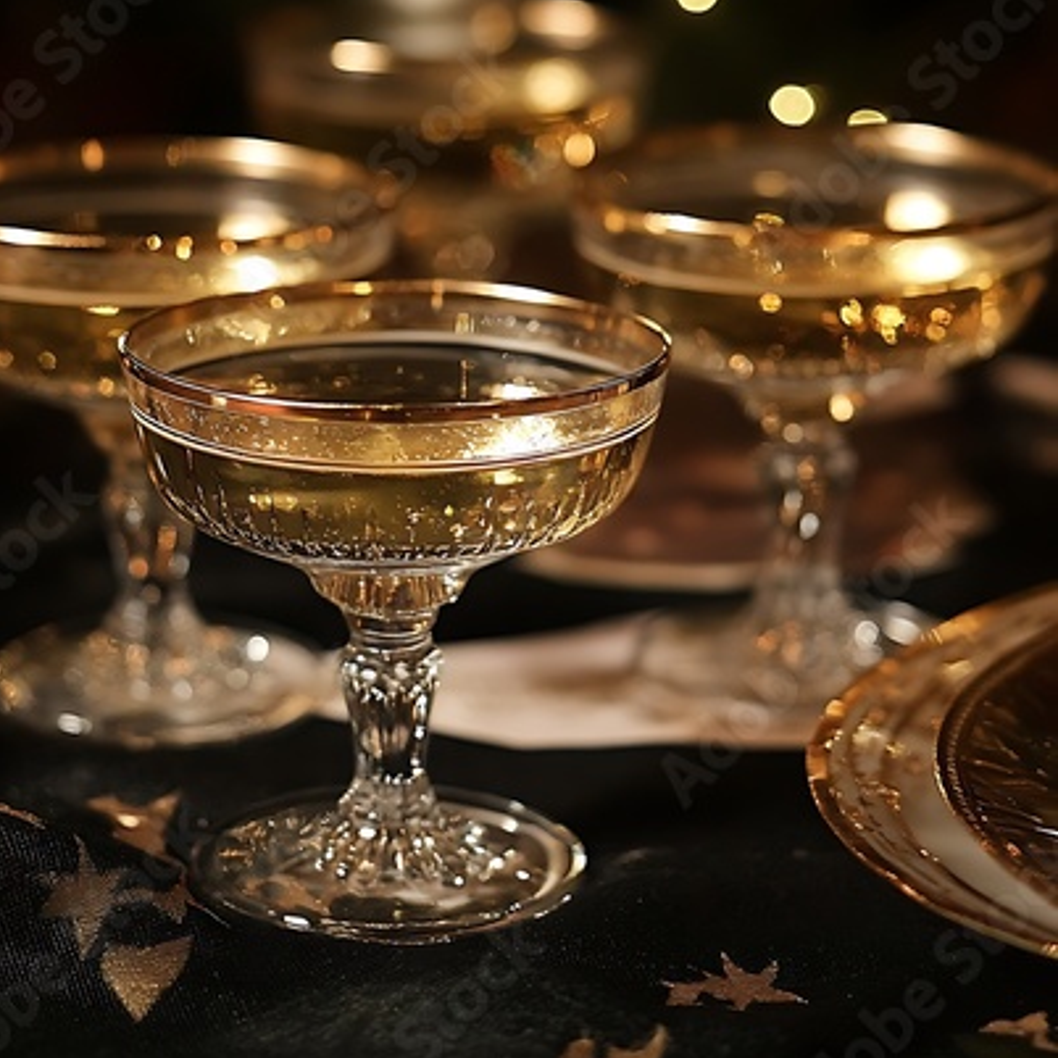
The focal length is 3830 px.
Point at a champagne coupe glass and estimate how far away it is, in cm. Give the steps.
Position in the image: (390, 543)
Edge pixels: (385, 938), (396, 280)
Apparent span = sqrt((396 - 385)**2 + (938 - 280)**2) = 658 px
Actual span ~ 11.8 cm
Distance from the camera = focal length * actual span / apparent span = 3830 * 11.8 / 658 = 68.7 cm
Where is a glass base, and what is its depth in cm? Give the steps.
Position in the image: (390, 869)
Edge pixels: (190, 875), (585, 859)
Apparent span = sqrt((585 - 190)**2 + (875 - 859)**2) = 395 px
Actual span ~ 7.2 cm
Distance from the camera = focal length * actual span / apparent span = 3830 * 7.2 / 395 = 69.8 cm
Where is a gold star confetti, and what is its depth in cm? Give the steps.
Position in the image: (732, 988)
Edge pixels: (669, 990), (804, 998)
Apparent span = sqrt((804 - 669)**2 + (998 - 990)**2) = 135 px
Actual span ~ 2.3 cm
Distance from the camera = focal length * actual span / apparent span = 3830 * 2.3 / 135 = 65.3 cm
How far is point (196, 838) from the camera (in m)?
0.71
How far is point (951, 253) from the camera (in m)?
0.76
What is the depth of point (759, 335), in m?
0.77
